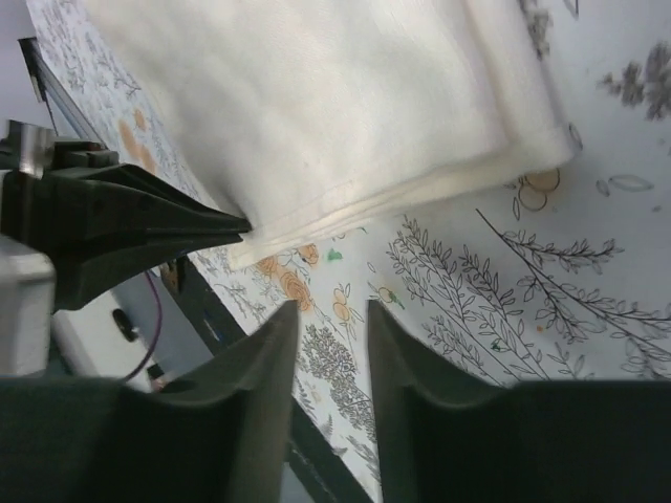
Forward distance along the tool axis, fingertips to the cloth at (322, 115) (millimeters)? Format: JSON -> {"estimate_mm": 76}
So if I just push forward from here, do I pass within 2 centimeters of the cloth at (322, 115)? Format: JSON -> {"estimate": false}
